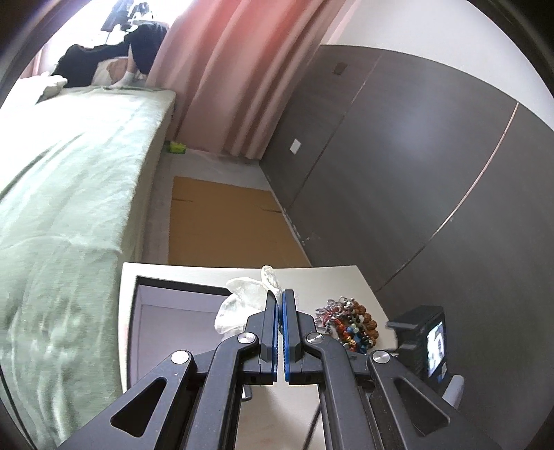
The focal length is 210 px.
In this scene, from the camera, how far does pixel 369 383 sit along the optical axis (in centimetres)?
6.1

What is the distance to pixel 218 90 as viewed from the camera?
1.083 m

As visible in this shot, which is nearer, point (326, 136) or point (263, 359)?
point (263, 359)

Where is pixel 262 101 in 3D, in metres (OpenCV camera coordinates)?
(-0.110, -0.966, 1.252)

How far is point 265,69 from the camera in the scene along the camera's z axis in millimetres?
1072

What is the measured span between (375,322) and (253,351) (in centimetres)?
30.8

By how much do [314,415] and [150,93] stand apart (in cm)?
141.3

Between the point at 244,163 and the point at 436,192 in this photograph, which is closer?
the point at 436,192

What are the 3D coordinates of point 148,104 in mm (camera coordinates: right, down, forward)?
(-584, -607, 676)

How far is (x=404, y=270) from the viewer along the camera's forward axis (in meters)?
0.644

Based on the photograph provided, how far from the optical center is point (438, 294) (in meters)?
0.523

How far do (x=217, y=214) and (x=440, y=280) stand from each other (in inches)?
39.51

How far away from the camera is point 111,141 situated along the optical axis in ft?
1.266

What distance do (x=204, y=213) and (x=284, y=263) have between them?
0.460 m

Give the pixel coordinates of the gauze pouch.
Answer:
(242,297)

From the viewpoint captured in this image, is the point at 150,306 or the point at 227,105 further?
the point at 227,105

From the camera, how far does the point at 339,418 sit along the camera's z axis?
4.0 cm

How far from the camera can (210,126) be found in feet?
4.140
